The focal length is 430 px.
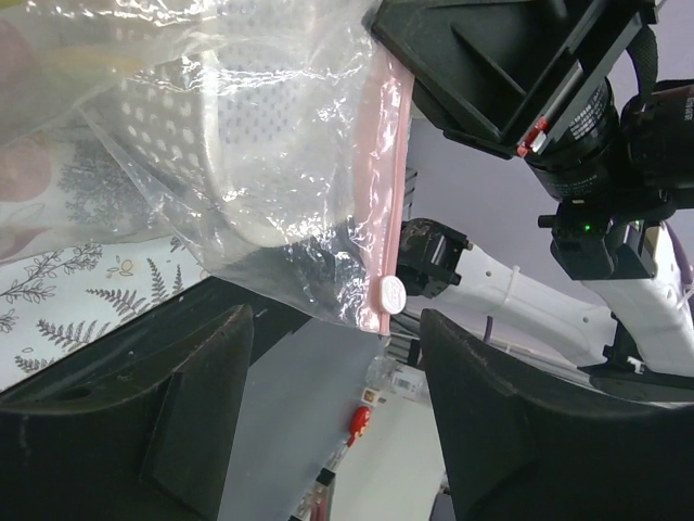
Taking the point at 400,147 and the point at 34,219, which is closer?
the point at 400,147

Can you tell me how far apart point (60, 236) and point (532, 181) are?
672 millimetres

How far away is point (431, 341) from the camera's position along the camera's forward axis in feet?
0.416

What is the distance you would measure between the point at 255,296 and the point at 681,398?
0.430 meters

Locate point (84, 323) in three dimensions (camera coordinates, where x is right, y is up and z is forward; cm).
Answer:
(-14.6, -3.4, 24.1)

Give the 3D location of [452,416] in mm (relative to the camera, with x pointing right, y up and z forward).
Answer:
(28, -37, 104)

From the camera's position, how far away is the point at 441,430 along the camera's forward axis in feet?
0.382

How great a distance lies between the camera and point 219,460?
0.361 ft

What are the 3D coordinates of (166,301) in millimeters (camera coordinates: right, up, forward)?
(-122, -26, 299)

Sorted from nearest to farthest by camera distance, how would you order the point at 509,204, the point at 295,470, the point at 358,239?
the point at 358,239, the point at 295,470, the point at 509,204

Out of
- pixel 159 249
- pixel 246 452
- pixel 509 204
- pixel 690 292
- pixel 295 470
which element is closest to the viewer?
pixel 159 249

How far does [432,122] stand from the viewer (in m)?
0.224

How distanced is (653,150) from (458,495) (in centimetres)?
22.7

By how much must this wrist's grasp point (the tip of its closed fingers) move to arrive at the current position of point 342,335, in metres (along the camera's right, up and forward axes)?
(0.007, -0.093, 0.515)

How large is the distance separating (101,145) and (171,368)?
182 mm

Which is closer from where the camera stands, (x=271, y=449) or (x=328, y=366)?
(x=271, y=449)

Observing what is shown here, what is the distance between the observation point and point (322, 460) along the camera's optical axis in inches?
29.84

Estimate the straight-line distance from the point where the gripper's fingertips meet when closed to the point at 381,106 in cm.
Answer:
8.4

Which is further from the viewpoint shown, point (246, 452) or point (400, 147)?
point (246, 452)

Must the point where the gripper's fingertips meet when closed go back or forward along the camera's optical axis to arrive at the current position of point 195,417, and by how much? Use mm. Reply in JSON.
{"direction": "back", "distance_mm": 58}

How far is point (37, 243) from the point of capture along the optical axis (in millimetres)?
206

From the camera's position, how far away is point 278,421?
531 mm

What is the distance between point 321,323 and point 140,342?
30.8cm

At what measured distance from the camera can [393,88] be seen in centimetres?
17.0

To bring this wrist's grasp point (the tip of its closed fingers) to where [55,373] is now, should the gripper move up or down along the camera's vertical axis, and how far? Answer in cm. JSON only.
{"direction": "down", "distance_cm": 4.3}

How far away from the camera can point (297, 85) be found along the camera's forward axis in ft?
0.499

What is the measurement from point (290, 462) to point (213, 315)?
35.9cm
